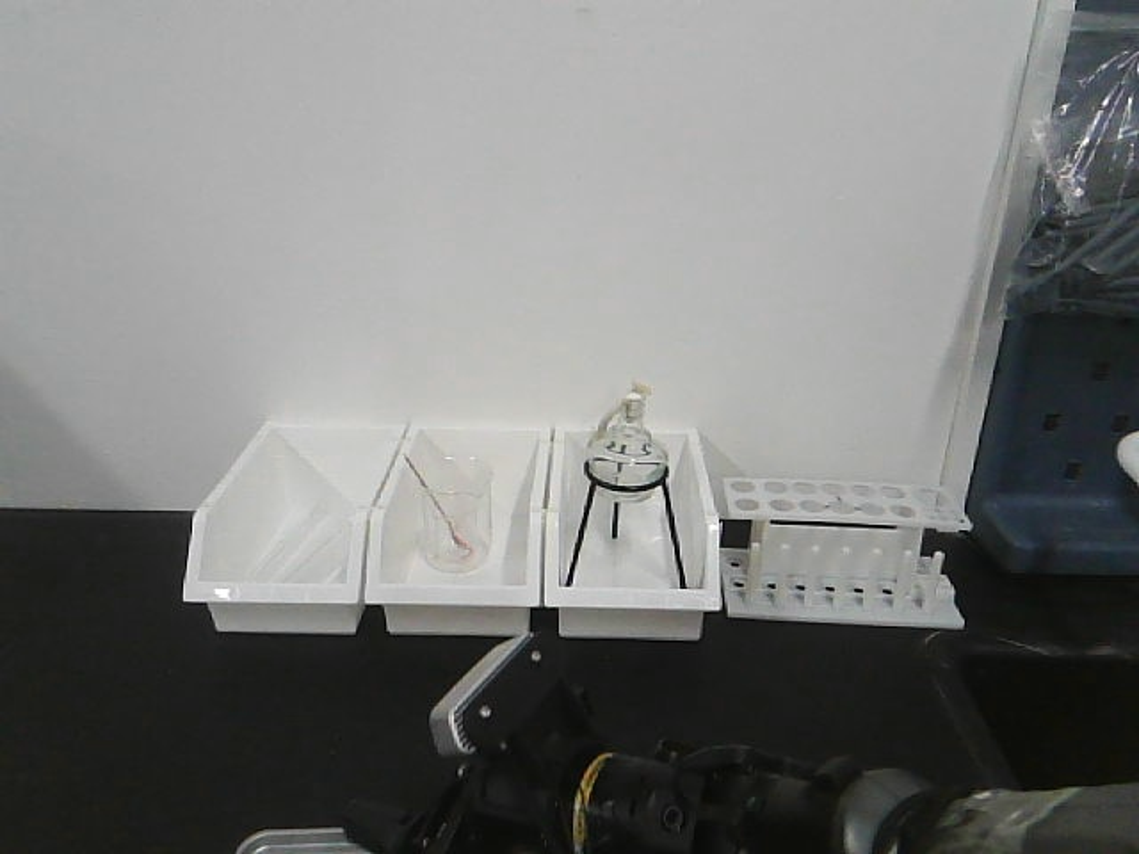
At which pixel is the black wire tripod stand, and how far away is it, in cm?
(662, 484), 95.3 cm
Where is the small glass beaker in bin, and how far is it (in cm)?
(460, 490), 96.5 cm
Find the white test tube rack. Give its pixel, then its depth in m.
(830, 550), 0.865 m
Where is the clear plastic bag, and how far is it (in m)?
(1079, 255), 0.762 m
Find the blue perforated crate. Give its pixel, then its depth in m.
(1052, 491), 0.929 m
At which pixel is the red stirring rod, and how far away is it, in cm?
(463, 543), 92.1 cm
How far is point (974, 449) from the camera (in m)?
0.929
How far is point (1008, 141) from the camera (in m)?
0.807
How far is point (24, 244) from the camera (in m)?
0.882
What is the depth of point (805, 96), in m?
0.810
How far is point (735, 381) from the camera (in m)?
0.917
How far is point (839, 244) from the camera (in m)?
0.862
